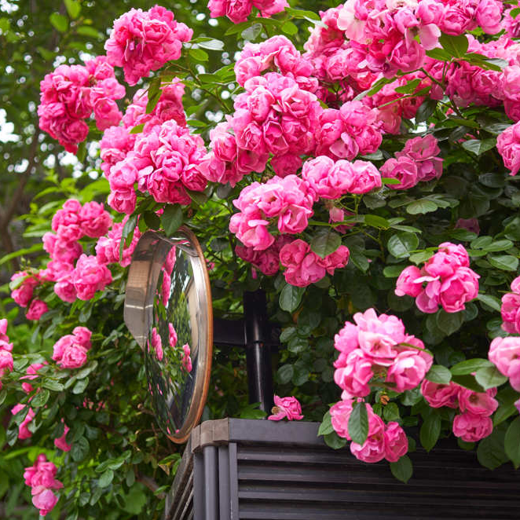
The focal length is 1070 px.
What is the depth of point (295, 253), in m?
1.838
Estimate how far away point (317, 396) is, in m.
2.153
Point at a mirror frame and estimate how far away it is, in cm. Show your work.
Location: (145, 316)
Opposite edges: (154, 232), (188, 437)
Span in pixels = sqrt((188 - 154)^2 + (437 - 232)^2) = 208 px
Real span: about 44.0 cm
Distance = focal length * real span / span in pixels = 1070 * 44.0 / 208 = 226.3 cm
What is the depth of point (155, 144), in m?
1.935
